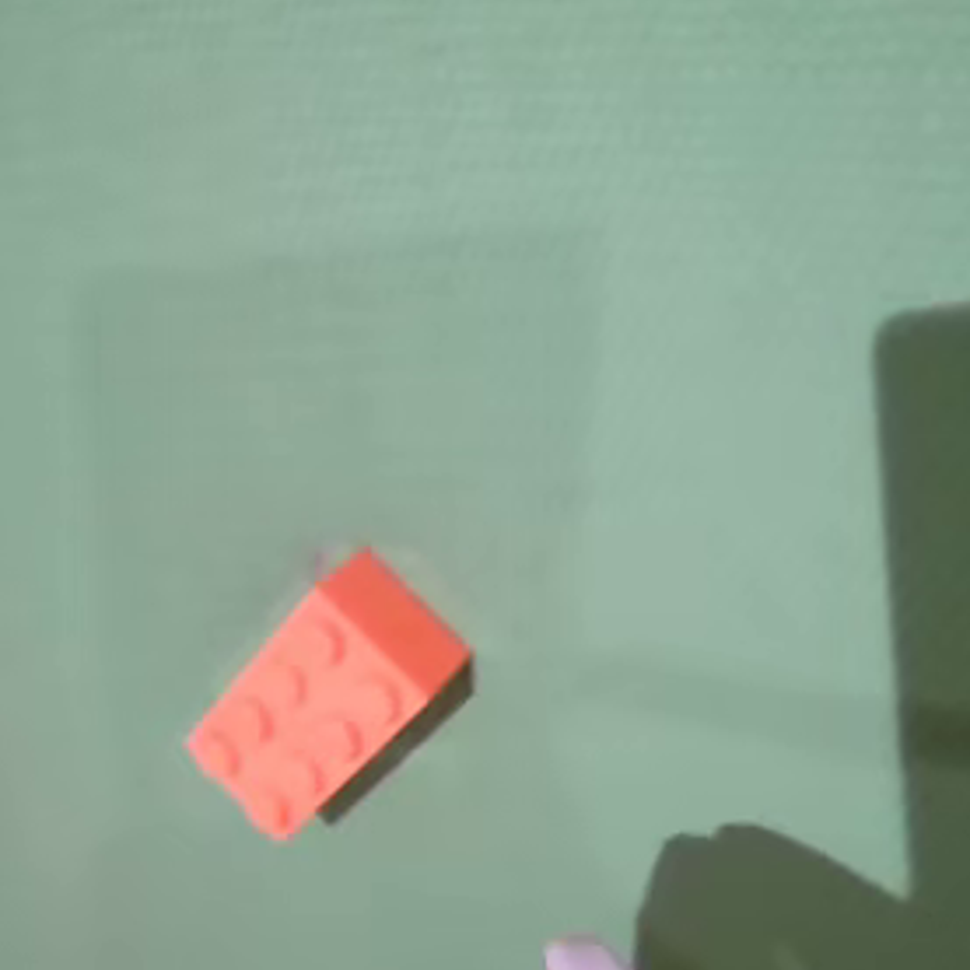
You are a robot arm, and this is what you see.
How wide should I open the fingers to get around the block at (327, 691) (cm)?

I'd say 2 cm.

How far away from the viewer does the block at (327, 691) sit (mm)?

It's 137 mm away.

